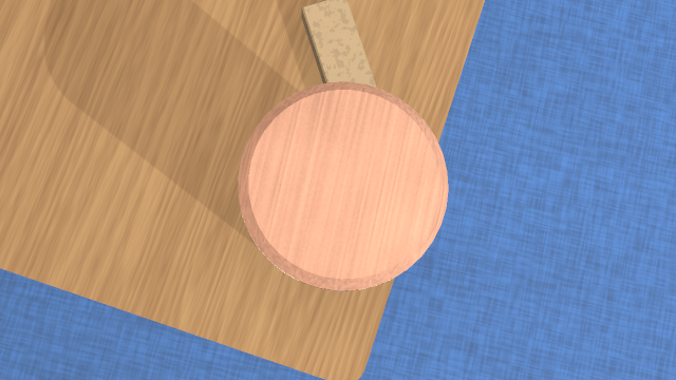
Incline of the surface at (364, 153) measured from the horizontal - 0 deg
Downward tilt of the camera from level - 82 deg
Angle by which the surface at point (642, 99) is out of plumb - 90 deg
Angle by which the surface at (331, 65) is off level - 0 deg
